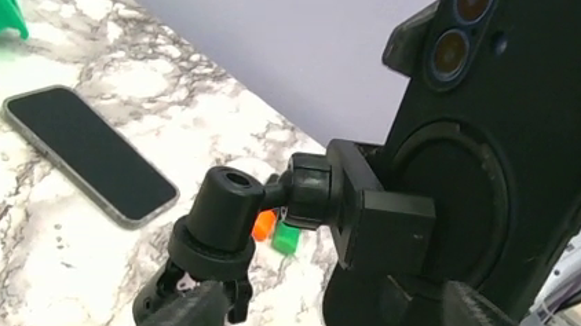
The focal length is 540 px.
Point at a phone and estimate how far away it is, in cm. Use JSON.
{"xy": [53, 117], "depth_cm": 46.5}
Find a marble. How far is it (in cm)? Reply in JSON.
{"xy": [28, 275], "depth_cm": 37.6}
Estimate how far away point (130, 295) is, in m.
0.419
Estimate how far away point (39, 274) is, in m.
0.381
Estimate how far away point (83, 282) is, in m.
0.399
